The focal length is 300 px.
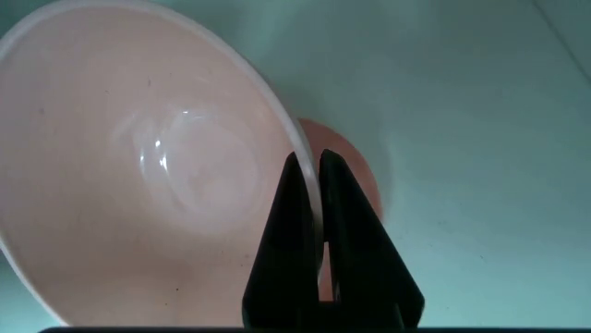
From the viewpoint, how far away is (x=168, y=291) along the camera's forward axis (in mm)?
166

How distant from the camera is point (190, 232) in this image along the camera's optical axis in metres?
0.181

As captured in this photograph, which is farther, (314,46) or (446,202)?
(314,46)

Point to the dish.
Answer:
(355,166)

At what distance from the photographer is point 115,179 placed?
0.172 m

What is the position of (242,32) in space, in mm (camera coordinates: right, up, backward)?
(-43, 114, -251)

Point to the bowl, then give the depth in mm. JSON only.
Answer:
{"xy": [138, 158], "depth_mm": 173}

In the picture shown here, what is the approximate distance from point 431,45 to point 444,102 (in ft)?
0.184

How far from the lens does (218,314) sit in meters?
0.155

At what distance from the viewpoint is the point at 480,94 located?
0.205 m

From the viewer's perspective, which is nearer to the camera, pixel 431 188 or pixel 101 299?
pixel 101 299

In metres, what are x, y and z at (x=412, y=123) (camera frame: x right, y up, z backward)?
(0.086, 0.032, -0.214)

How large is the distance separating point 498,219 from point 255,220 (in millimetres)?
157

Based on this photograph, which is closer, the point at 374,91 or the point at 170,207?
the point at 170,207

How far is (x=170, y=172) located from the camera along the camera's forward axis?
0.579ft

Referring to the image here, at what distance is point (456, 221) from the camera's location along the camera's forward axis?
0.649 feet

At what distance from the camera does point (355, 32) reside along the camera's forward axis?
0.858 ft

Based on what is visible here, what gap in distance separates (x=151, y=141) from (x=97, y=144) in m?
0.029

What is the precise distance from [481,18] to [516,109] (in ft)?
0.290
